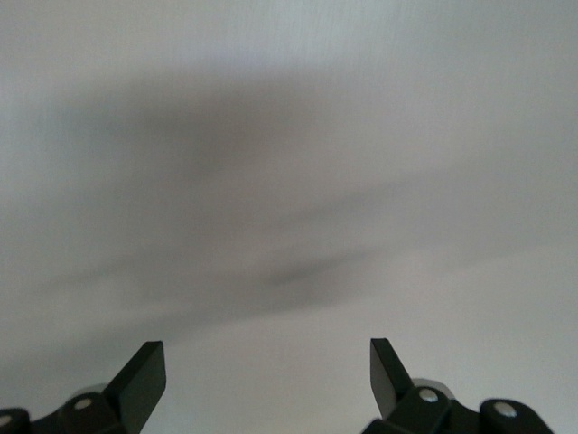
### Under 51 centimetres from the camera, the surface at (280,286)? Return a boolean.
true

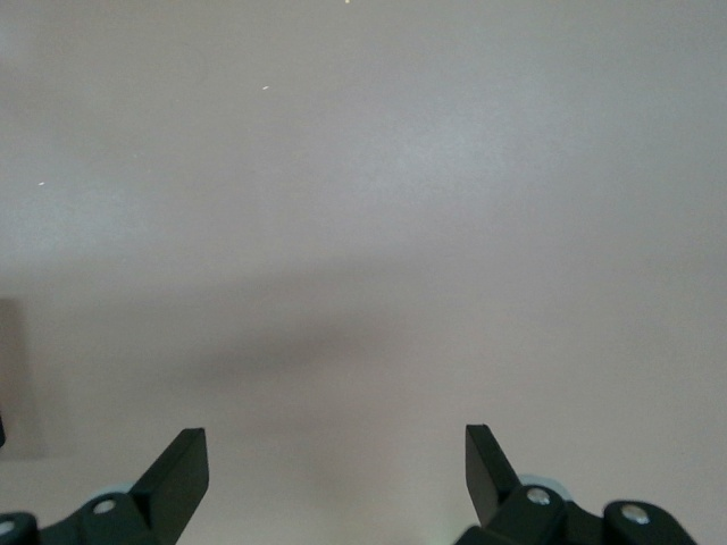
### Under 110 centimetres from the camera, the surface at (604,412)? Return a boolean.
true

